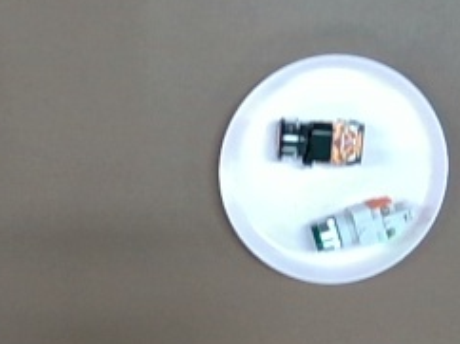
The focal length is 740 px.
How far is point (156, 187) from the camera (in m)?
0.625
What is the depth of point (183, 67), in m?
0.605
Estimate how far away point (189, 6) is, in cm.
59.5
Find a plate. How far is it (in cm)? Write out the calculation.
Pixel: (274, 198)
Opposite edges: (333, 54), (333, 284)
Apparent size = 284 - 54 = 230 px
Actual size ≈ 18.8 cm
Distance = focal length * actual size / apparent size = 740 * 18.8 / 230 = 60.5 cm
